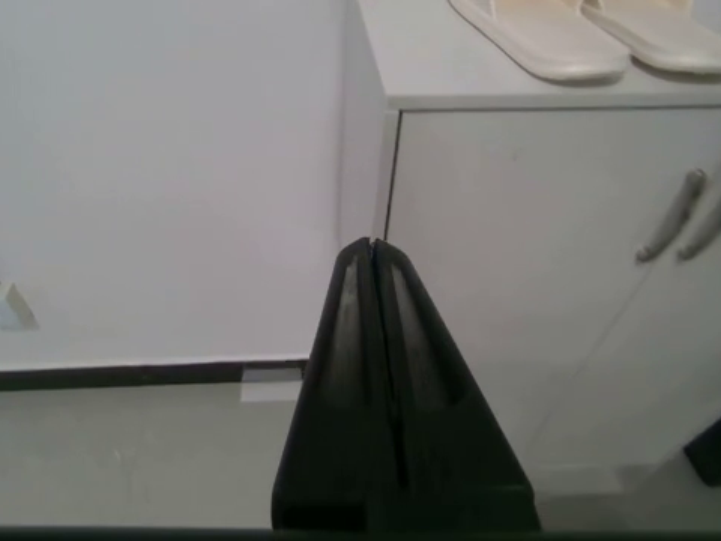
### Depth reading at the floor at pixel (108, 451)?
It's about 38 inches away.

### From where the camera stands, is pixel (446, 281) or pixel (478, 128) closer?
pixel (478, 128)

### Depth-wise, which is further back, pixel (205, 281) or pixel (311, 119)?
Pixel (205, 281) is the more distant one.

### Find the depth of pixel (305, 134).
Depth: 27 inches.

